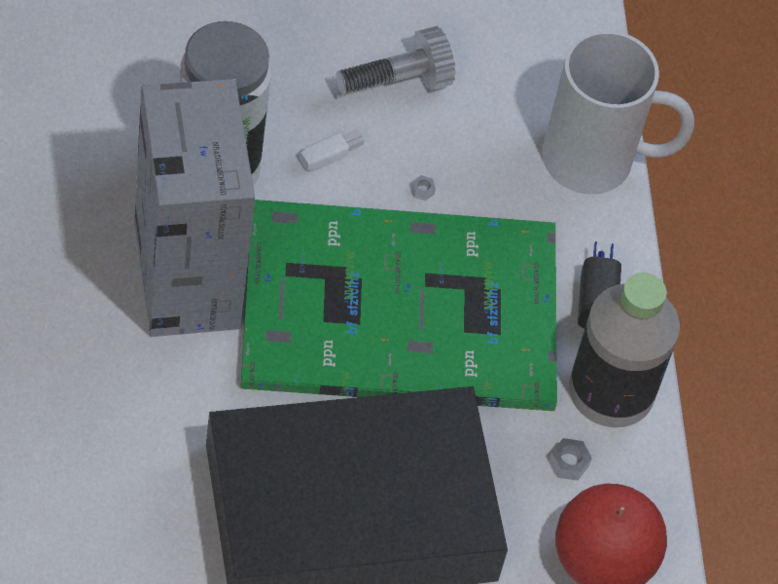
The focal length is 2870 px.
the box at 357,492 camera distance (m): 2.00
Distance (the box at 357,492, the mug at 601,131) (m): 0.35
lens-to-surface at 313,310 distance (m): 2.12
